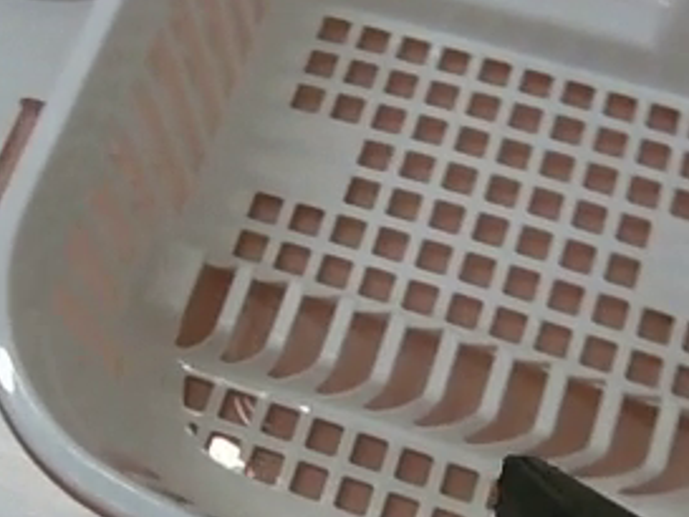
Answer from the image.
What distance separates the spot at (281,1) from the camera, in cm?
53 cm
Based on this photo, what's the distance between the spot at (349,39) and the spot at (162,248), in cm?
17 cm
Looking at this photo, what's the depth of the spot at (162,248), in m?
0.45 m
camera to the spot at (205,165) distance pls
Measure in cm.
49 cm
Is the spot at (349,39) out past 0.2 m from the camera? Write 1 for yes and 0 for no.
1
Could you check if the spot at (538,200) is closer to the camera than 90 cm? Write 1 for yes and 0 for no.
1
